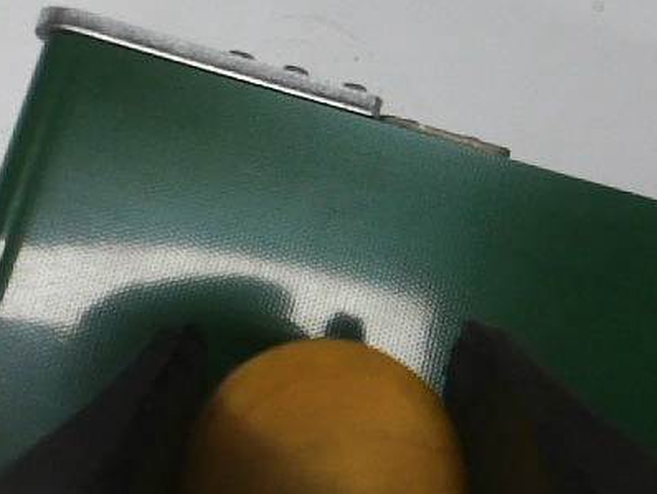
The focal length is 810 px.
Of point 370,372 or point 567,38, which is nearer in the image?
point 370,372

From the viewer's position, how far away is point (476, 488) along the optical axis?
0.119 meters

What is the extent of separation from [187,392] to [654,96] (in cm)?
21.0

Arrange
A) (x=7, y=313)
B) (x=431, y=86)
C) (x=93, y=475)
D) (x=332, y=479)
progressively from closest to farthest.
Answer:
(x=93, y=475) → (x=332, y=479) → (x=7, y=313) → (x=431, y=86)

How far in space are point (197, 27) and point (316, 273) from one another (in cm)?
11.2

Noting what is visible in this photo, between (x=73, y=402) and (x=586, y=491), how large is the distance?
11.8 centimetres

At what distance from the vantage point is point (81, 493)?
0.078 meters

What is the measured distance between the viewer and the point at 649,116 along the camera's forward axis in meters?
0.269

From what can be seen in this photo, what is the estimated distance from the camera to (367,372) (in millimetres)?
122

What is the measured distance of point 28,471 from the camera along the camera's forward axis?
83 millimetres

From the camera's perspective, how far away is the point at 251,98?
182 mm

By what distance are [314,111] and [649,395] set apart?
0.325 ft

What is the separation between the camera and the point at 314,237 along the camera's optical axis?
7.10 inches

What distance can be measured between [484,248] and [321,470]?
0.285 feet

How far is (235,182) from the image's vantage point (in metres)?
0.179

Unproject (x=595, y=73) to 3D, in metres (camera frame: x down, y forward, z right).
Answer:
(-0.058, 0.268, 0.089)

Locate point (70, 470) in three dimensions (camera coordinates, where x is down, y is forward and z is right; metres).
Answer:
(0.022, 0.083, -0.026)

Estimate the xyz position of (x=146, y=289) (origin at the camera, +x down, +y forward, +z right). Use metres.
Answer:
(0.009, 0.175, -0.039)

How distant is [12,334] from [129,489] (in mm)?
91

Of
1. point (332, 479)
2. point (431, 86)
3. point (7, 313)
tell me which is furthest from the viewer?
point (431, 86)

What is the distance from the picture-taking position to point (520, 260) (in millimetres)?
185

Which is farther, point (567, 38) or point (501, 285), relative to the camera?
point (567, 38)
